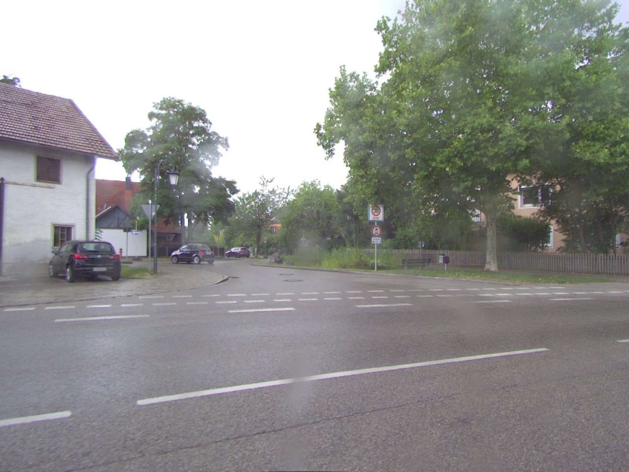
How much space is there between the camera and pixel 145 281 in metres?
12.4

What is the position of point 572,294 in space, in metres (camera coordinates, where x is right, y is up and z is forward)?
(7.39, -1.61, 11.29)

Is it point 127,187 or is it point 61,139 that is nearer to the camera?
point 61,139

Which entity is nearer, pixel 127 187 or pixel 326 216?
pixel 127 187

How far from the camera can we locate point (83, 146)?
1699 centimetres

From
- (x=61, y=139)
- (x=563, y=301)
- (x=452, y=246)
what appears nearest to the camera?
(x=563, y=301)

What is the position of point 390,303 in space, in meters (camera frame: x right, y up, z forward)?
(1.75, -1.50, 9.01)

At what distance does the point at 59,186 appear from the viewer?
55.1 ft

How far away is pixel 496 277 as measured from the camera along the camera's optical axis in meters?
15.6

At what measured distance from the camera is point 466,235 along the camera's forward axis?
25654 mm

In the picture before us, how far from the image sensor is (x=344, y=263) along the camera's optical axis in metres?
23.2

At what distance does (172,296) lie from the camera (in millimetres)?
9267

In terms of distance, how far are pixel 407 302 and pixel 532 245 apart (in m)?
17.4

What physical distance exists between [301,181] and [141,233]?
2307 centimetres

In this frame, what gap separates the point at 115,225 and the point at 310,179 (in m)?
26.3

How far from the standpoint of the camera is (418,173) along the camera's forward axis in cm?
1605

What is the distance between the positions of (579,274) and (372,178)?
9756 mm

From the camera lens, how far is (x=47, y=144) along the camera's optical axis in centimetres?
1561

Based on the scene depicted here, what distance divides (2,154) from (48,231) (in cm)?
335

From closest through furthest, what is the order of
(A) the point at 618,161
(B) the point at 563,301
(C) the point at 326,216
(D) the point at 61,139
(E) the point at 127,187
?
(B) the point at 563,301
(A) the point at 618,161
(D) the point at 61,139
(E) the point at 127,187
(C) the point at 326,216

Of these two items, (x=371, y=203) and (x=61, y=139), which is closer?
(x=61, y=139)

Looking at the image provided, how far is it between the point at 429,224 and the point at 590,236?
8.39m

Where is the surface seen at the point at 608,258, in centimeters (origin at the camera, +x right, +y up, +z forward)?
(1423, -106, 1910)
